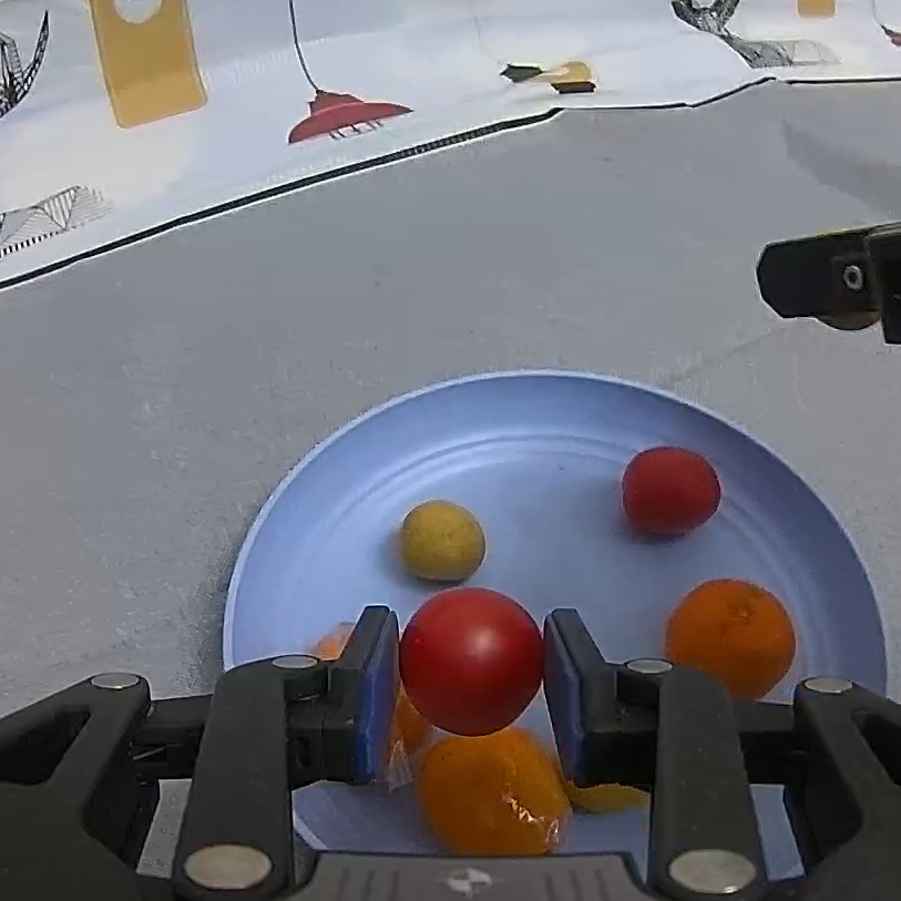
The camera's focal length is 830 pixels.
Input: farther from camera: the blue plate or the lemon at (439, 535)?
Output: blue plate
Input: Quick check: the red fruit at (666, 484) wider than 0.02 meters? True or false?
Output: true
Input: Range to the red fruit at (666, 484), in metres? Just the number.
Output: 0.270
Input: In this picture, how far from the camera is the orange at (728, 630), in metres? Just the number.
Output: 0.225
